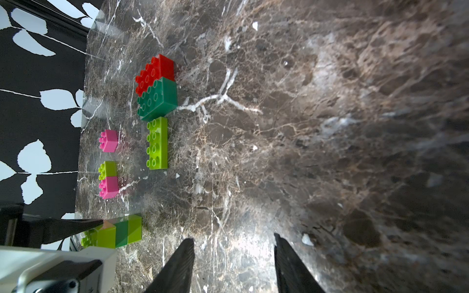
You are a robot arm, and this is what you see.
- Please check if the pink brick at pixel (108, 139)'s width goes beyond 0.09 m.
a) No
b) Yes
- a) No
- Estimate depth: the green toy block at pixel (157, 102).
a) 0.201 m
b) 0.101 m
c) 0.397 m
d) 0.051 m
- a) 0.201 m
